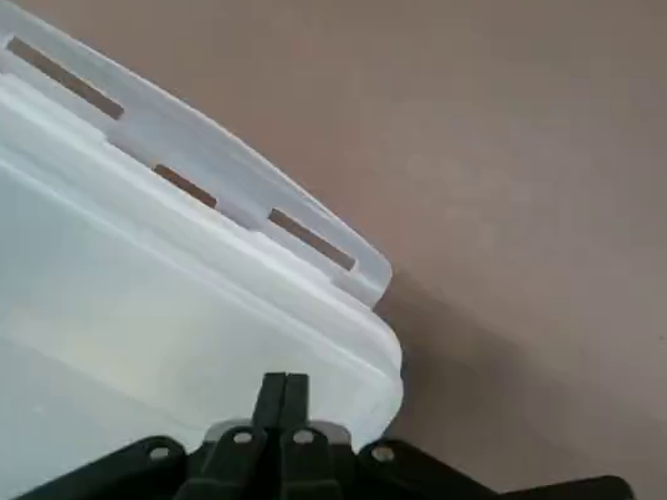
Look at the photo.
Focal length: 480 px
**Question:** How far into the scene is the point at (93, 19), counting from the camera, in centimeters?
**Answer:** 23.7 centimeters from the camera.

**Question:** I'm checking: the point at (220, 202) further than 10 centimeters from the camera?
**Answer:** Yes

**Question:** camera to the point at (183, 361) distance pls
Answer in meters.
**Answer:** Around 0.245 meters.

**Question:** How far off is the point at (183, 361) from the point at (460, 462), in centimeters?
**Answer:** About 22.4 centimeters, straight-line.

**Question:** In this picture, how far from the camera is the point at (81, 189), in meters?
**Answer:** 0.145 meters or so.

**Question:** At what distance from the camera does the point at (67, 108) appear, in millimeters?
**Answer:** 145 millimeters or so.

